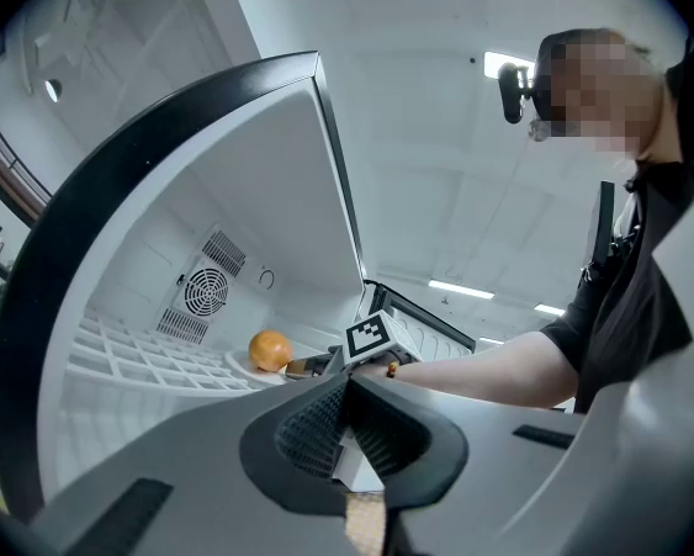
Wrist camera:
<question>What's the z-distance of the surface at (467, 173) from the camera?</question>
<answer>Approximately 2047mm</answer>
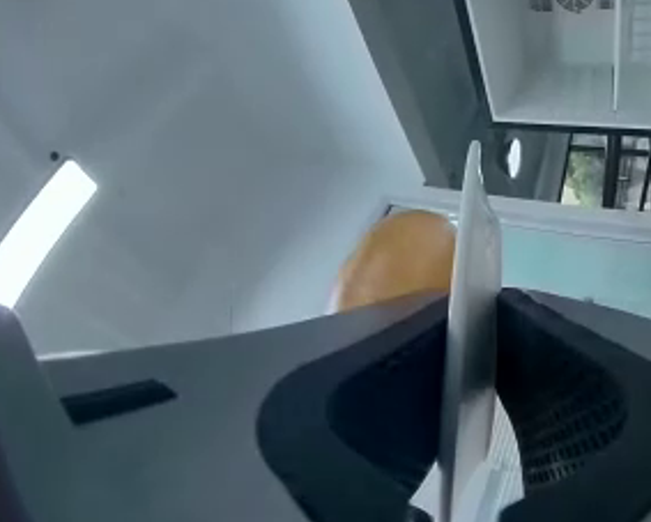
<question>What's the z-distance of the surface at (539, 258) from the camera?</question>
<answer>Approximately 1899mm</answer>
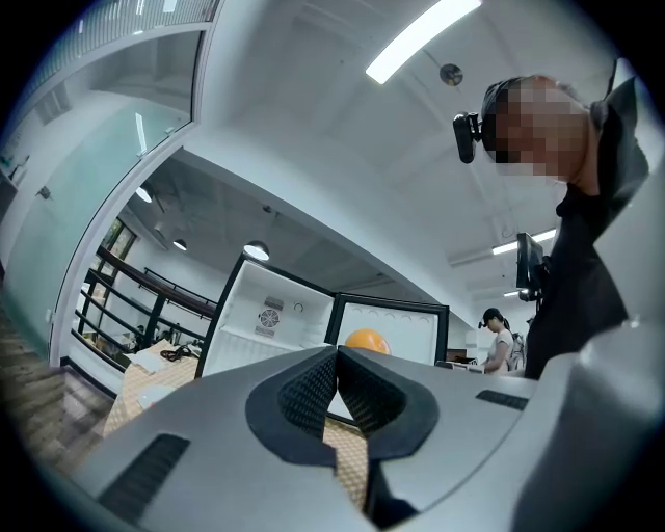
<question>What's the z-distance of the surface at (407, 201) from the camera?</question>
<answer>Approximately 2646mm</answer>
